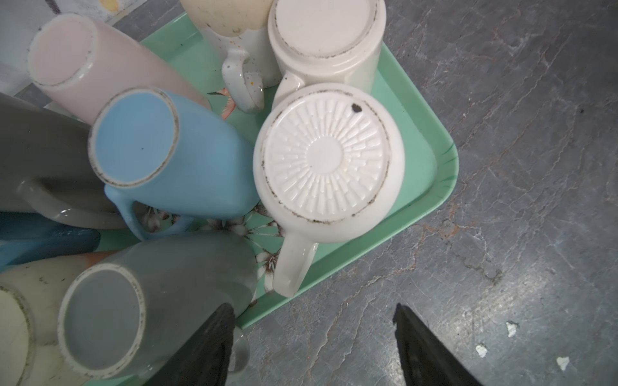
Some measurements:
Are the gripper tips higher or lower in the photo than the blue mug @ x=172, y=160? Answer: lower
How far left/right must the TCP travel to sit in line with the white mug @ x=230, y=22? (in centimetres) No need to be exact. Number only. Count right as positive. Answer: -6
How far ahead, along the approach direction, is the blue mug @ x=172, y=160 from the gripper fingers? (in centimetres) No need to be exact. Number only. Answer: 5
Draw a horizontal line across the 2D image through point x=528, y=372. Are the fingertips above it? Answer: yes
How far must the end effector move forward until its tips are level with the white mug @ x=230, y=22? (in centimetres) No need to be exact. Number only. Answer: 13
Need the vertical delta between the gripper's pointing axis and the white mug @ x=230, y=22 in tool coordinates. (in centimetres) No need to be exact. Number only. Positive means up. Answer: +12
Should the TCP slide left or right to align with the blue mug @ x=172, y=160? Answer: left
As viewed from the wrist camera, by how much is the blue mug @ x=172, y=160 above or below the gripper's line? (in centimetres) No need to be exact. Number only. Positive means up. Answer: +5
